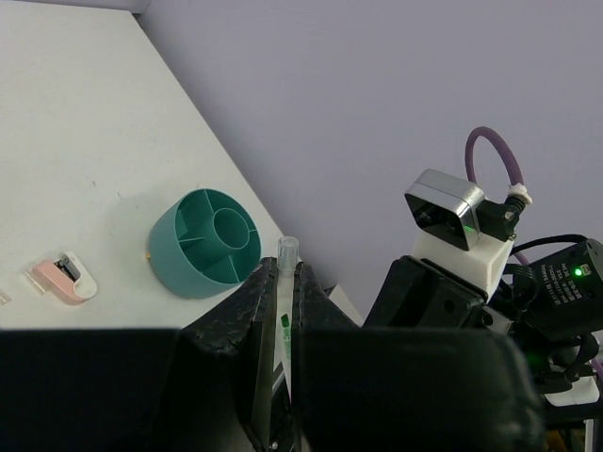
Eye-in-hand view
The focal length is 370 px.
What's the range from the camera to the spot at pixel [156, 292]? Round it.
approx. 52 cm
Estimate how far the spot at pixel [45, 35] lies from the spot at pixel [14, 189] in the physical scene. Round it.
approx. 28 cm
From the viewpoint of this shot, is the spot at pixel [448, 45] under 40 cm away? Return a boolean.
false
